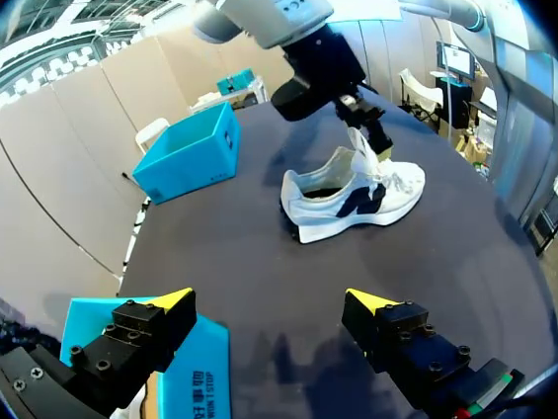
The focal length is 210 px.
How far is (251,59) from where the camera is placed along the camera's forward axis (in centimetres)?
192.4

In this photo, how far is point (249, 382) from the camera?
22.0 cm

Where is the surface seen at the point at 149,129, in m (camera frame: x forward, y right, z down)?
(1.972, -1.495, -0.940)

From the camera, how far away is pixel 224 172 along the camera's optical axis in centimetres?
56.6

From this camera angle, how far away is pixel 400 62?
1640 millimetres

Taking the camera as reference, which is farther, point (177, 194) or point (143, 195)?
point (143, 195)

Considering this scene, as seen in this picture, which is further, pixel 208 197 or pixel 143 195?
pixel 143 195

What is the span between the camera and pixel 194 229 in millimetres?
474

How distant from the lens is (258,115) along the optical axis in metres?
0.903

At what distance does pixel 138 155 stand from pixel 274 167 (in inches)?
89.17

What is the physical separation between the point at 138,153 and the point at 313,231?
98.32 inches

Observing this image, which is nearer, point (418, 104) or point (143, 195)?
point (418, 104)

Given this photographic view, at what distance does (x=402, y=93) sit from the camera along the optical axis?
1610 mm

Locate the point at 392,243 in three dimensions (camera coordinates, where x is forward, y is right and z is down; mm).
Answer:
(317, 195, 57)

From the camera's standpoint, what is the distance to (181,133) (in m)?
0.794

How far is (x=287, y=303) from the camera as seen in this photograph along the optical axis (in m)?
0.299

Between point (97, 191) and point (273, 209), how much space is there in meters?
1.805

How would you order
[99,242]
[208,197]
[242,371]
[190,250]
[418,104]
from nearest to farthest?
1. [242,371]
2. [190,250]
3. [208,197]
4. [99,242]
5. [418,104]

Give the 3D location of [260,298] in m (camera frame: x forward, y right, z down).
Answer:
(0.316, -0.030, 0.144)

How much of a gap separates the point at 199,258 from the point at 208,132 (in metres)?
0.610

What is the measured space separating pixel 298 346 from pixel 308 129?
622 millimetres

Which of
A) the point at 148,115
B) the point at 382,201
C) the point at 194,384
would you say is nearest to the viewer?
the point at 194,384

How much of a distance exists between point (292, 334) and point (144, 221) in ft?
1.830
